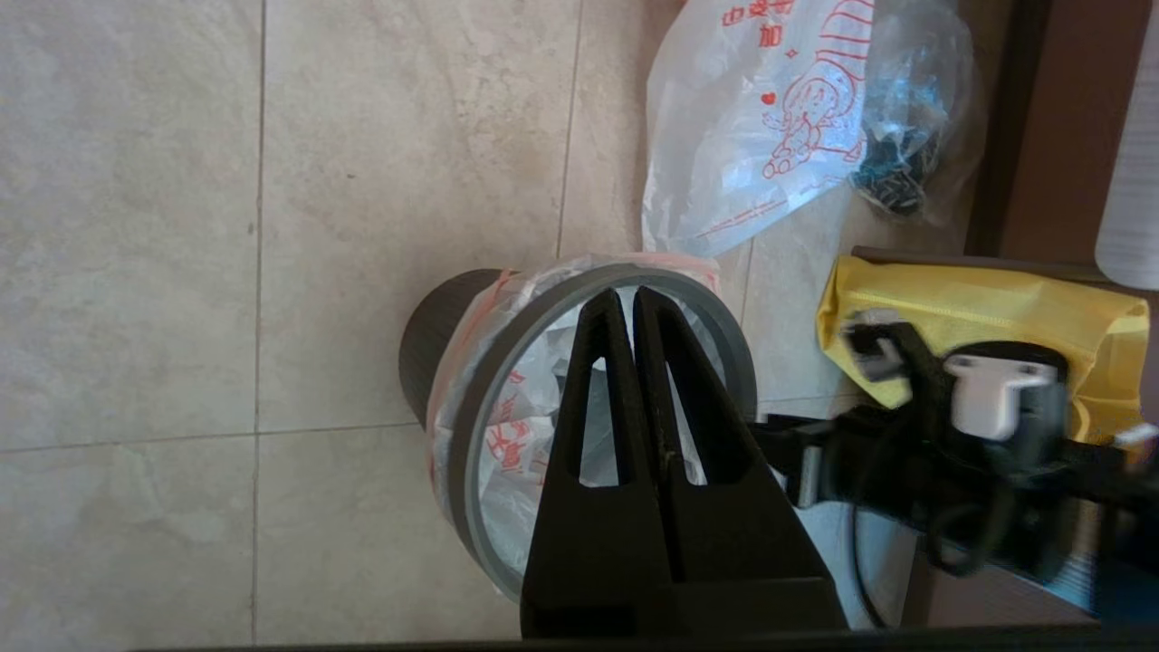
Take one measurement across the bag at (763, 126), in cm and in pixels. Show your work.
Physical size: about 25.5 cm
Opposite edges: (648, 122), (861, 131)
Size in the image = sqrt((861 - 648)^2 + (131 - 122)^2) = 213 px
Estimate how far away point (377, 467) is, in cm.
62.0
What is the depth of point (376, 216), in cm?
57.9
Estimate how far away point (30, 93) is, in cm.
44.4
